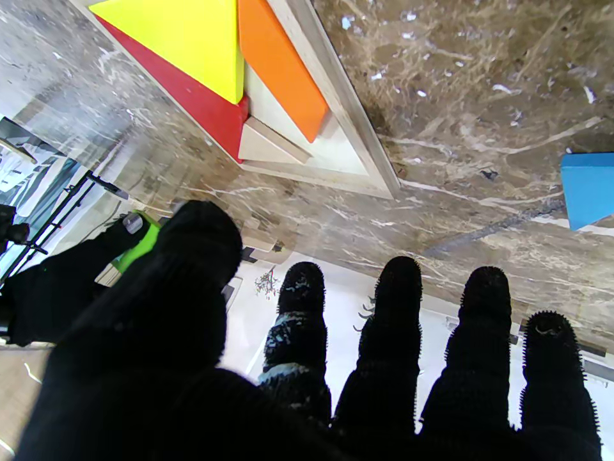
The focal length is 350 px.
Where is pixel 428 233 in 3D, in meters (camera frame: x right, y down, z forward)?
(0.099, 0.002, 0.272)

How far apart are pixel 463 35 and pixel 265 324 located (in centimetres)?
53.0

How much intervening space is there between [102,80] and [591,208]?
0.375 meters

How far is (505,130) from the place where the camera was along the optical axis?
0.144m

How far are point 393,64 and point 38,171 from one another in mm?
2102

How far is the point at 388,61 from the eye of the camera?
146 mm

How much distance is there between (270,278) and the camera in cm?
63.4

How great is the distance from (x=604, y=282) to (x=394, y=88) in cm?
19.0

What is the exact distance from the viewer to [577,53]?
0.102 m

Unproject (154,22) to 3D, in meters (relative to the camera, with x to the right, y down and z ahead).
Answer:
(-0.075, -0.104, 0.187)

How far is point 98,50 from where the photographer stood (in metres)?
0.280

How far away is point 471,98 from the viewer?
13.9cm

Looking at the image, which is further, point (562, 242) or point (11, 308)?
point (11, 308)

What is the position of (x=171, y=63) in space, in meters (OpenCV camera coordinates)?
(-0.077, -0.096, 0.214)

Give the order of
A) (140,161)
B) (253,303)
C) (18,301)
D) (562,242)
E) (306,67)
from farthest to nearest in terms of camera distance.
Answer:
(253,303)
(140,161)
(18,301)
(562,242)
(306,67)

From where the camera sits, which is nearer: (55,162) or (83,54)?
(83,54)

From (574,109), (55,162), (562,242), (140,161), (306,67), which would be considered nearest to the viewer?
(574,109)

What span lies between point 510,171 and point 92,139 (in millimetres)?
570

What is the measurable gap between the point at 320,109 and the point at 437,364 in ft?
1.140

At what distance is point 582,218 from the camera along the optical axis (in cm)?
15.1

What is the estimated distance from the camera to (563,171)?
0.448 ft

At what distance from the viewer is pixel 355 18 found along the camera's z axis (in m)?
0.136

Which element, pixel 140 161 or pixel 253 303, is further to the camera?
pixel 253 303
